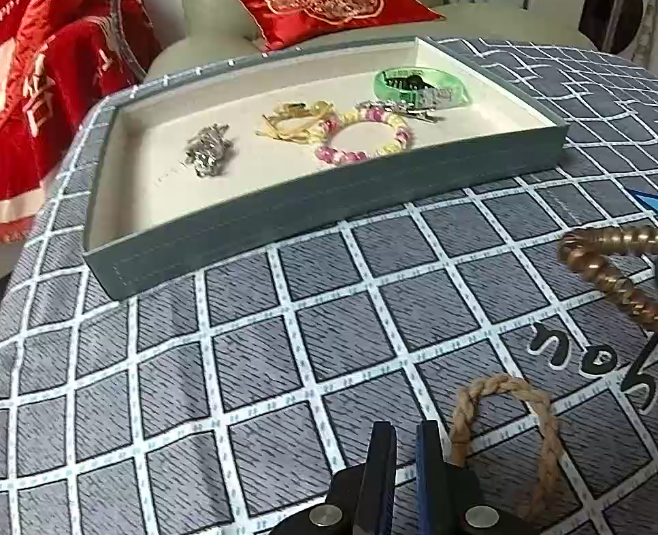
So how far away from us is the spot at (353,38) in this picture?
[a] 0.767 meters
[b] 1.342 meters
a
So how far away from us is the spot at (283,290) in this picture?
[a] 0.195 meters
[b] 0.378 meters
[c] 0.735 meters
a
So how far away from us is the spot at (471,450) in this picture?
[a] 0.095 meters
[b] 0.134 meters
b
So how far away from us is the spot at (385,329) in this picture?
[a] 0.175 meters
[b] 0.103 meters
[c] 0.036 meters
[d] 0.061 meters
a
